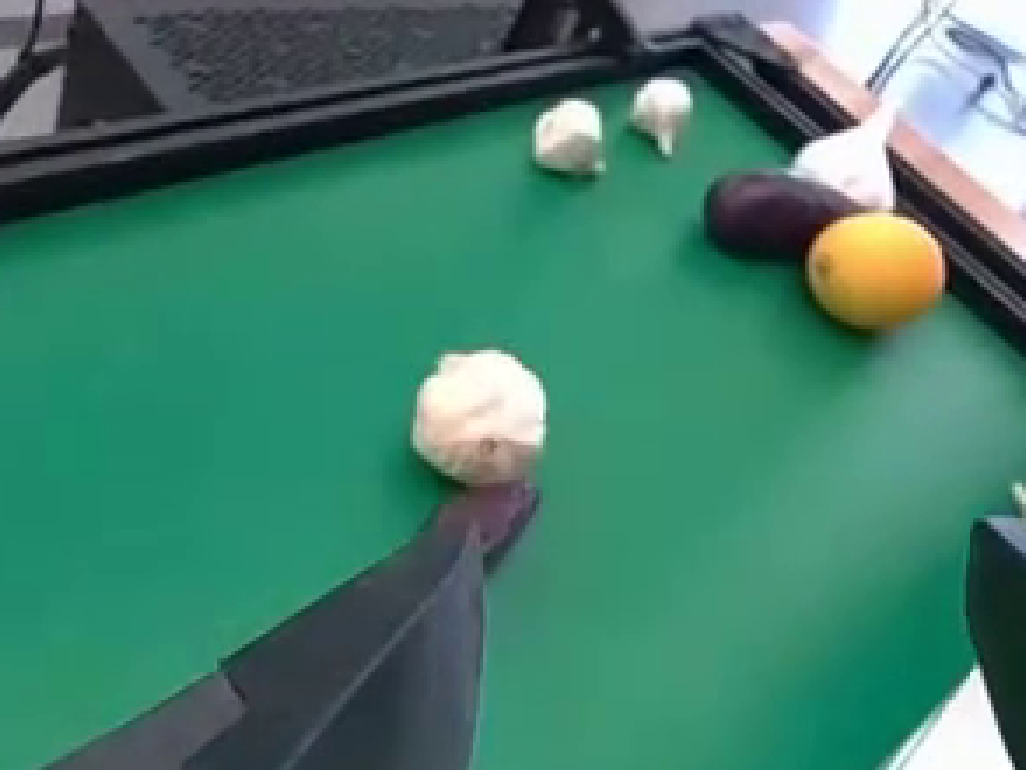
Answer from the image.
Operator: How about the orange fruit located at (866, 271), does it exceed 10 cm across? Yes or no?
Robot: No
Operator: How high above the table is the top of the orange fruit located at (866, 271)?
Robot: 5.1 cm
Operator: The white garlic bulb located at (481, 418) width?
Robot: 4.3 cm
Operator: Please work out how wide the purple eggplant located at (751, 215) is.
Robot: 4.5 cm
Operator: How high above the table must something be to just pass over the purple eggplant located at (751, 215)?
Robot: 3.3 cm
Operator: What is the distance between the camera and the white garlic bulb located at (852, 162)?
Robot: 64.1 cm
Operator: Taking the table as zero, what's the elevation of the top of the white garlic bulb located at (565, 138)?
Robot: 2.9 cm
